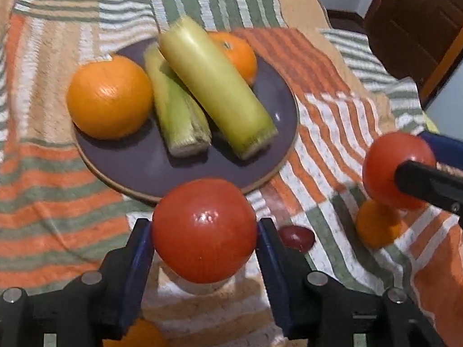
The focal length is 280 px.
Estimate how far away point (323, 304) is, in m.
0.063
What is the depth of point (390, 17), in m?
1.501
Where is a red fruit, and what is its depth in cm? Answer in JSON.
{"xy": [204, 223], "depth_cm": 10.2}
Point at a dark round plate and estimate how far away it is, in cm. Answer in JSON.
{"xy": [136, 164], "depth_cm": 19.6}
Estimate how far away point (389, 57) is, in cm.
164.5
